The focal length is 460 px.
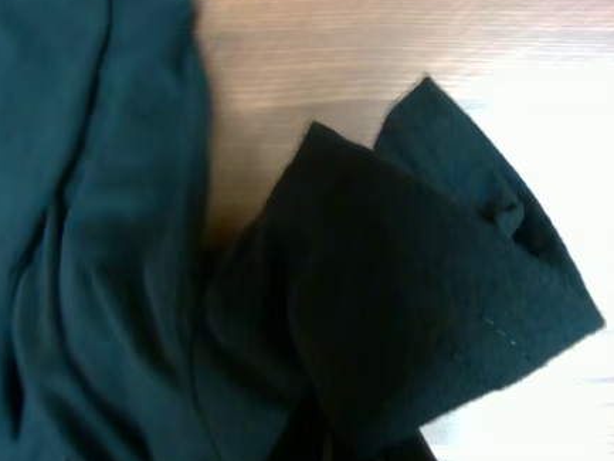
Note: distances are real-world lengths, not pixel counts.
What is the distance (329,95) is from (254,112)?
0.157 ft

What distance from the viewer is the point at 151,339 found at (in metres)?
0.295

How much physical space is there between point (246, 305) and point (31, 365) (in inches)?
6.15

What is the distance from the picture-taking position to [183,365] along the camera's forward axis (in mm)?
287

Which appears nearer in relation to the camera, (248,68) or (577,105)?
(577,105)

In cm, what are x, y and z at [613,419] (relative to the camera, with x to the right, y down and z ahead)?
(18.3, 11.3, 25.4)

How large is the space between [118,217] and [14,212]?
75 millimetres

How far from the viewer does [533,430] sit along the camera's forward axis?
0.264 meters

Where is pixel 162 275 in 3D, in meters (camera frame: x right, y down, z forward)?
(-0.087, 0.028, 0.293)

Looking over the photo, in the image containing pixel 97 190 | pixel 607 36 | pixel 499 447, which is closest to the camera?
pixel 607 36

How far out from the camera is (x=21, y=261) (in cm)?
32.6

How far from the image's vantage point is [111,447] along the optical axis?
30.6 centimetres

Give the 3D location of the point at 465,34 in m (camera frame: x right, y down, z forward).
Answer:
(0.093, -0.114, 0.260)

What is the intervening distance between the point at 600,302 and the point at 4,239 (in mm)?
380

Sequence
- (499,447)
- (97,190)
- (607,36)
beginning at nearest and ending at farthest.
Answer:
(607,36) < (499,447) < (97,190)

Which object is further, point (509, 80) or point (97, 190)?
point (97, 190)

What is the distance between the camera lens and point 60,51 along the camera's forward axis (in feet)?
1.018

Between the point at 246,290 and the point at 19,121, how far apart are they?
189mm

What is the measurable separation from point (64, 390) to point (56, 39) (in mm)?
225

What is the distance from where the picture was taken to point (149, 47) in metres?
0.297

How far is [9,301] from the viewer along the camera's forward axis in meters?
0.329

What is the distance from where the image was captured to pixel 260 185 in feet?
0.958

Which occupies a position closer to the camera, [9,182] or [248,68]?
[248,68]
